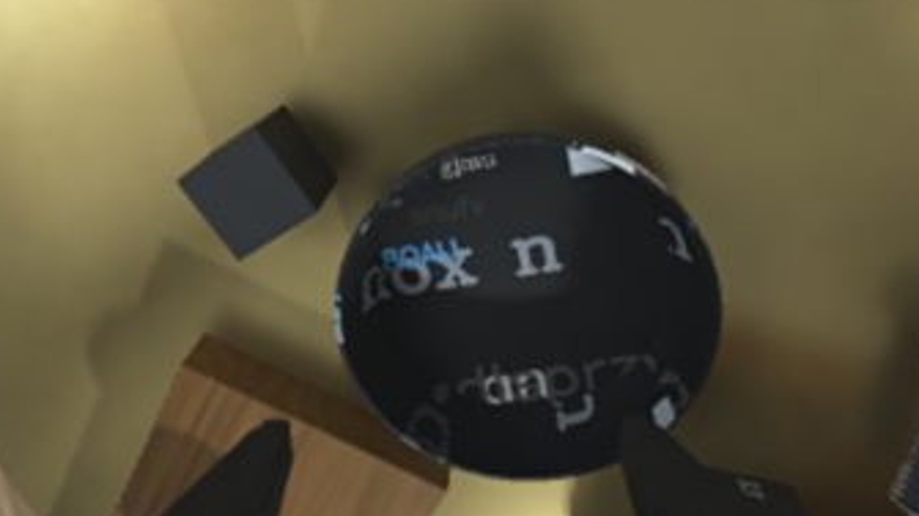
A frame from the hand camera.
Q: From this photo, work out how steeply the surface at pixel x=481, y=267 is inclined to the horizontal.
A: 0°
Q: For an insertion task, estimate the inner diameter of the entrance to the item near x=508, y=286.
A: 9.3 cm
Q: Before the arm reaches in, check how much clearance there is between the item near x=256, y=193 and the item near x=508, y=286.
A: 1.0 cm
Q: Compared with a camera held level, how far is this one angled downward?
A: 65°
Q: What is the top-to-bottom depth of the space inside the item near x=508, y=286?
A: 2.3 cm
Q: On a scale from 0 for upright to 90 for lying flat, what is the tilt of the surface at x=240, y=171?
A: 90°
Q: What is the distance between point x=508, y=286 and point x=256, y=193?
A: 7.3 cm
